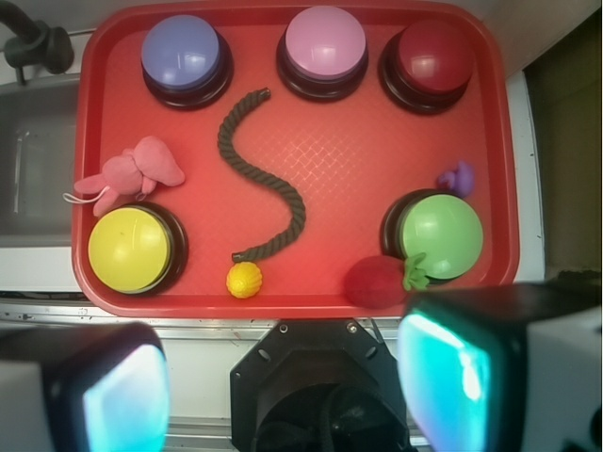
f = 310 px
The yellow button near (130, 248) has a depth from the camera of 245 mm.
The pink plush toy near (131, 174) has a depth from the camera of 254 mm.
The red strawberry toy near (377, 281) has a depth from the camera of 253 mm.
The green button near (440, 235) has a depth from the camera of 253 mm.
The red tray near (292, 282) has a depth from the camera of 283 mm.
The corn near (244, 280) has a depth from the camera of 255 mm.
